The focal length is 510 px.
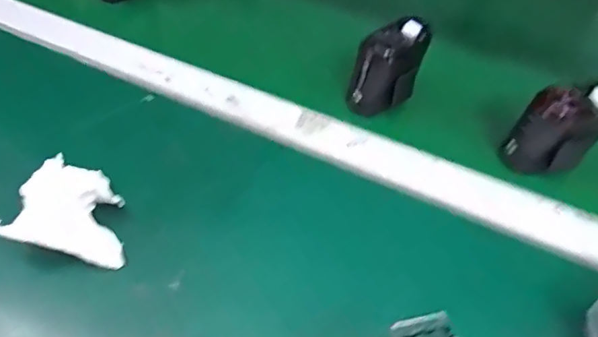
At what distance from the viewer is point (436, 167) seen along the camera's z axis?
0.50m

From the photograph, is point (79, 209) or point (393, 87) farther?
point (393, 87)

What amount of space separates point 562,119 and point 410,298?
0.639 ft

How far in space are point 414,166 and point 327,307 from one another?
0.15 m

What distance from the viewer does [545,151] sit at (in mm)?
479

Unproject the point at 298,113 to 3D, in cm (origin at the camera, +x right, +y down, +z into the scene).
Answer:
(-0.3, -5.4, 50.4)

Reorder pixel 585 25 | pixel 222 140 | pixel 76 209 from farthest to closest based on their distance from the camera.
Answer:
pixel 585 25 → pixel 222 140 → pixel 76 209

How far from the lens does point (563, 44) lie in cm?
80.3

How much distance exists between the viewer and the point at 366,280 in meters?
0.49

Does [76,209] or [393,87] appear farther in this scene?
[393,87]

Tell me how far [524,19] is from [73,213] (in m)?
0.72

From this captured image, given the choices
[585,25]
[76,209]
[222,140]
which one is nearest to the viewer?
[76,209]

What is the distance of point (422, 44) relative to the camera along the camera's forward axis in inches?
19.07

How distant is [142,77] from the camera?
502 millimetres

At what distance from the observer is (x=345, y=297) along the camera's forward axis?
19.45 inches

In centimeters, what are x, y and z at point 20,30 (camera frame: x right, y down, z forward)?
(-30.2, -14.9, 50.8)

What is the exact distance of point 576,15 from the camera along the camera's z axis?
783 mm

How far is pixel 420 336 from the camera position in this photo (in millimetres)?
402

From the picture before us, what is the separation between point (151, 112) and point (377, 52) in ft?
0.73

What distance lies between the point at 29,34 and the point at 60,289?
20.08 inches

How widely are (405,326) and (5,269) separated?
29.01 inches

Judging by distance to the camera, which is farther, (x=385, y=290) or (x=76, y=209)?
(x=385, y=290)

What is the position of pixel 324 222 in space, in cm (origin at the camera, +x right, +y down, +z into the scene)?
(2.0, 5.0, 48.6)
